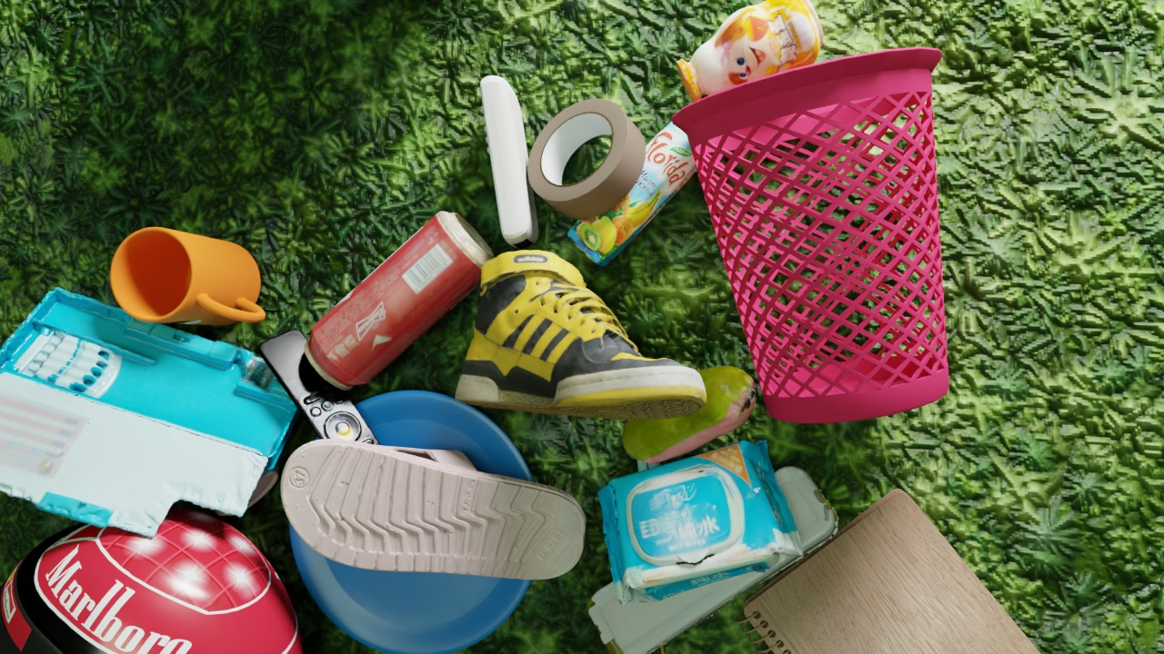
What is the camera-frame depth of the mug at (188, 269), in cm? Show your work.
Opposite edges: (109, 274), (260, 278)
True size parallel to the image plane ≈ 12.9 cm
Size in pixels = sqrt((260 - 109)^2 + (278 - 274)^2) = 151 px
Focal length ≈ 830 px
Depth = focal length * true size / size in pixels = 830 * 12.9 / 151 = 70.9 cm
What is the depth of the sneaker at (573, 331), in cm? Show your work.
Opposite edges: (462, 366), (706, 391)
True size parallel to the image plane ≈ 18.3 cm
Size in pixels = sqrt((706 - 462)^2 + (391 - 366)^2) = 245 px
Depth = focal length * true size / size in pixels = 830 * 18.3 / 245 = 62.0 cm
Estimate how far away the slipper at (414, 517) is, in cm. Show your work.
Opposite edges: (281, 496), (584, 527)
True size parallel to the image plane ≈ 24.3 cm
Size in pixels = sqrt((584 - 281)^2 + (527 - 496)^2) = 305 px
Depth = focal length * true size / size in pixels = 830 * 24.3 / 305 = 66.1 cm
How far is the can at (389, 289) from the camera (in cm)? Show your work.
Opposite edges: (319, 375), (476, 230)
True size parallel to the image plane ≈ 17.9 cm
Size in pixels = sqrt((476 - 319)^2 + (375 - 230)^2) = 214 px
Depth = focal length * true size / size in pixels = 830 * 17.9 / 214 = 69.4 cm
